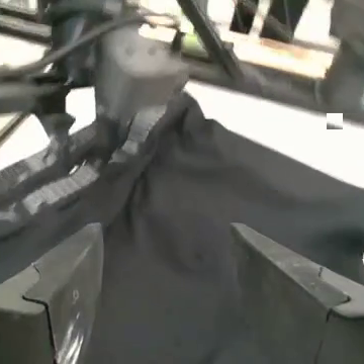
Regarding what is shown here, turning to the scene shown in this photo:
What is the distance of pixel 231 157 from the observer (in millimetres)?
379

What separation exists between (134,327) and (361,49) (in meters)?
0.39

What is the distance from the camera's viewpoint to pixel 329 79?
453 mm

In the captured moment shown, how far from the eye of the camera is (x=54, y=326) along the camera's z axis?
6.0 cm

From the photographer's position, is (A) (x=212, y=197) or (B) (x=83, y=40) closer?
(B) (x=83, y=40)

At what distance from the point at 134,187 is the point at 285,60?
0.986 ft

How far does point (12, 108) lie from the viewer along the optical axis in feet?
0.66

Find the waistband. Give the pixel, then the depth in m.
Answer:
(11, 192), 0.299 m

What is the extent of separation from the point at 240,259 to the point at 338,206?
0.29 metres

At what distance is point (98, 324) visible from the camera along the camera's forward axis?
24.0 cm

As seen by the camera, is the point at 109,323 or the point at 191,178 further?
the point at 191,178

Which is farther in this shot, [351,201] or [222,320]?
[351,201]

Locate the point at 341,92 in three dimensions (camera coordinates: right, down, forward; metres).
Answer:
(0.200, -0.114, 0.450)

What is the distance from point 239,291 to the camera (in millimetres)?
278

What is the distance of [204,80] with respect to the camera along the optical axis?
46.0 centimetres

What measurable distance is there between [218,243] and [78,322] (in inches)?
9.29

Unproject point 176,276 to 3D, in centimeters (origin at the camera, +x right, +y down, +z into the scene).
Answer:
(-0.6, 7.9, 27.7)

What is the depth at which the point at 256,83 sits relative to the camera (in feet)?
1.51
